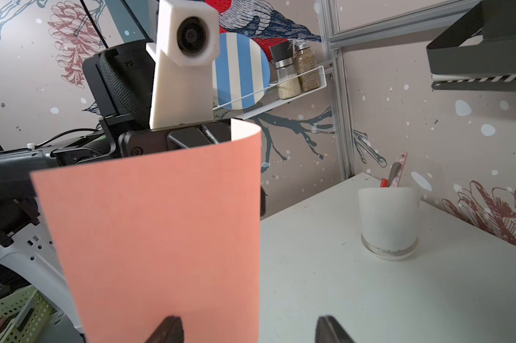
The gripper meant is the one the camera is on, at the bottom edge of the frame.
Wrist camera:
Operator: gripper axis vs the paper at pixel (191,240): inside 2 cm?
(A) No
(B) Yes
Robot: (A) No
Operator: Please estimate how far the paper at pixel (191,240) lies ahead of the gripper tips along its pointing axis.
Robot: 1.7 cm
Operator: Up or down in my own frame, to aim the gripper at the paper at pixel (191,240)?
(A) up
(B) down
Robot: (A) up
